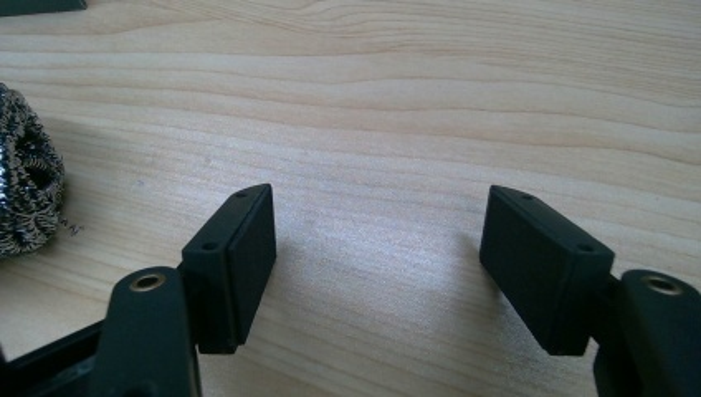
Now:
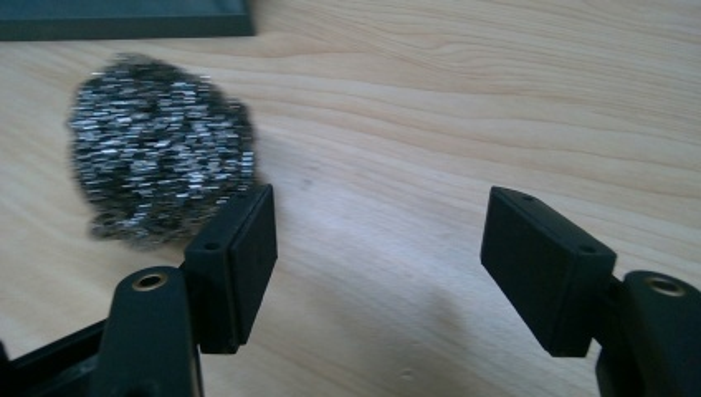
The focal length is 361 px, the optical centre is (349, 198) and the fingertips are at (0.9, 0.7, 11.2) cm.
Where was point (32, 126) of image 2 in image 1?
out of view
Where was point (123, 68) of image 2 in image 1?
out of view
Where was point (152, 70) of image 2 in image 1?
out of view
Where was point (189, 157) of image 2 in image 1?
out of view
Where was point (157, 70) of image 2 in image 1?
out of view
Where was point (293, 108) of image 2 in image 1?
[127, 93]
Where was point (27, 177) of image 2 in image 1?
out of view
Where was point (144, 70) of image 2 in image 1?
out of view
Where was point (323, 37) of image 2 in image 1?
[169, 5]
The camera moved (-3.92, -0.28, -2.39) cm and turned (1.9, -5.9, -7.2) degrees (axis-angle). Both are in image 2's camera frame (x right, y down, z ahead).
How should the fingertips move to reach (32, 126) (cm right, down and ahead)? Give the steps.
In image 1: out of view, so can't triangulate
Depth by eye: about 17.1 cm
Right of the camera: about -15.2 cm
Down from the camera: about -3.4 cm
From the fingertips = (right, down, depth) - fingertips = (-15.2, -3.4, 17.1) - (0.9, 0.7, 11.2) = (-16.1, -4.1, 5.9) cm
If I closed now, would that point be between the fingertips? no
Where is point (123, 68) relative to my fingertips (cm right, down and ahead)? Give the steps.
In image 1: out of view, so can't triangulate
Depth by eye: about 11.8 cm
Right of the camera = (x - centre x) * depth / focal length = (123 - 349) * 11.8 / 361 = -7.4 cm
Down from the camera = (y - centre y) * depth / focal length = (68 - 198) * 11.8 / 361 = -4.2 cm
From the fingertips = (right, down, depth) - fingertips = (-7.4, -4.2, 11.8) - (0.9, 0.7, 11.2) = (-8.3, -4.9, 0.6) cm
If I closed now, would that point be between the fingertips? no
